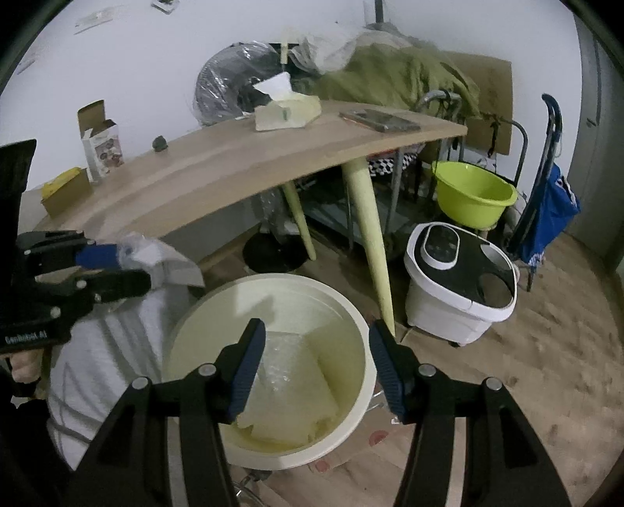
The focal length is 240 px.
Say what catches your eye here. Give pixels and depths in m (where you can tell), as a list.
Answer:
- green basin (472, 195)
- plastic bag (156, 254): 0.113 m
- blue trolley bag (550, 211)
- cream bucket (351, 320): 0.254 m
- white foot bath (460, 273): 0.591 m

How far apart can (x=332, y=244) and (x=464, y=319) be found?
30.19 inches

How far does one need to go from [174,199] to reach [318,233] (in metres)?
1.103

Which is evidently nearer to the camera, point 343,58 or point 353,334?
point 353,334

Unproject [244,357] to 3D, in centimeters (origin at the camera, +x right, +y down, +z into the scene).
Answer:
(-2.8, 3.8, 8.6)

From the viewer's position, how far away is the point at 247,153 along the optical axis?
0.279m

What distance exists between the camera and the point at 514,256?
2.774 feet

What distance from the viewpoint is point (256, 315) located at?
32.5cm

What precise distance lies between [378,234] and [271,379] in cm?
34.9

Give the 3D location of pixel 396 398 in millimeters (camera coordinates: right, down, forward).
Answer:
(28, 49, 71)

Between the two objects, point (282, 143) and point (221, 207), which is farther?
point (282, 143)

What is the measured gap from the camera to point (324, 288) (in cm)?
28.8

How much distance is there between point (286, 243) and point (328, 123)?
35.16 inches

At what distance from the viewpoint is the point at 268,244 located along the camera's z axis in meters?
1.242

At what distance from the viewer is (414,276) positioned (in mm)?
632

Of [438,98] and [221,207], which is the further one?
[438,98]

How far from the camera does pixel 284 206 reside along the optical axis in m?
1.117

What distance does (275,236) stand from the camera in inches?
47.53
